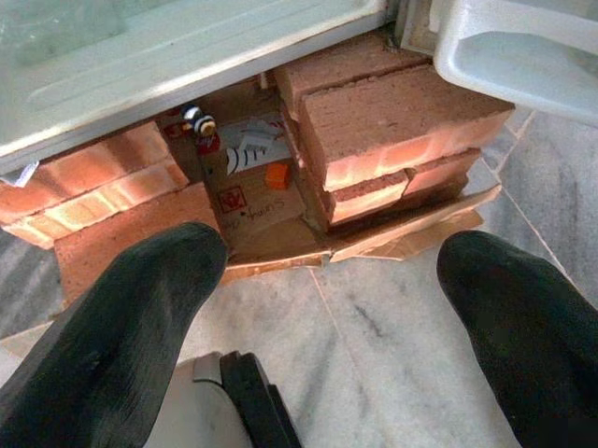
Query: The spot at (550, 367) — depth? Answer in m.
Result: Looks like 0.063 m.
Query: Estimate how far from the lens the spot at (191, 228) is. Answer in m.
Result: Estimated at 0.091 m.
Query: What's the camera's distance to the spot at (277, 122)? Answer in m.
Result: That's 0.661 m.
